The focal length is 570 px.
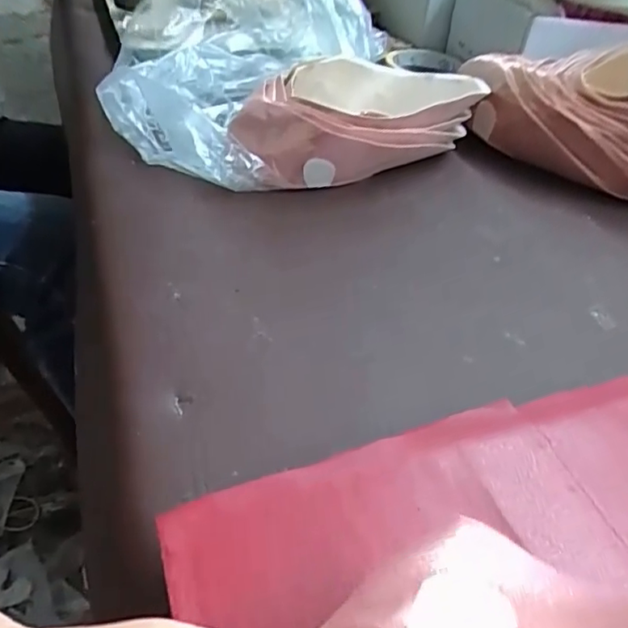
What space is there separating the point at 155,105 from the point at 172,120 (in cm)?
4.7

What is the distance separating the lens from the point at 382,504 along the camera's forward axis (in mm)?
226

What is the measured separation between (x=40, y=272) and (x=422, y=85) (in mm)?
371

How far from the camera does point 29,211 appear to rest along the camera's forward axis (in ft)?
1.60

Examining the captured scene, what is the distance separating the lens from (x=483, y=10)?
662 millimetres

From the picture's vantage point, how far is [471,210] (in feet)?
1.43

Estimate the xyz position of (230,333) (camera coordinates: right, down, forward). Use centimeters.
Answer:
(-4.7, 1.1, 32.3)

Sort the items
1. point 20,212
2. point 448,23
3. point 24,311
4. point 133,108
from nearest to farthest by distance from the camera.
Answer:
point 133,108, point 20,212, point 24,311, point 448,23

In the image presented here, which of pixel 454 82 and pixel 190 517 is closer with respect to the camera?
pixel 190 517

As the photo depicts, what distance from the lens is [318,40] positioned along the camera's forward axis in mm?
579

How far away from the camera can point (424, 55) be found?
0.63 meters

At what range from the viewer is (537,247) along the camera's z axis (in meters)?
0.42

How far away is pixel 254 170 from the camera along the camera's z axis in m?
0.41

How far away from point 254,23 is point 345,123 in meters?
0.25

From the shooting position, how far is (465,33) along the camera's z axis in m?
0.70

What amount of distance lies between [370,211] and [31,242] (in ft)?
0.93

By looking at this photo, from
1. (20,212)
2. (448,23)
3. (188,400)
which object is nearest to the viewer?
(188,400)

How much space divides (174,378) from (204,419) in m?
0.03

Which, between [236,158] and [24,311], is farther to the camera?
[24,311]

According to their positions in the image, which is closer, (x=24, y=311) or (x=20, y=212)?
(x=20, y=212)

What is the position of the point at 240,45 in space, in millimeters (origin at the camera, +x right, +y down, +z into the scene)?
(-72, -262, 559)

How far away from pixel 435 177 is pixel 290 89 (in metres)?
0.14

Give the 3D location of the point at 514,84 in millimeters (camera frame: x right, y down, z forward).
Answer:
(165, -189, 471)
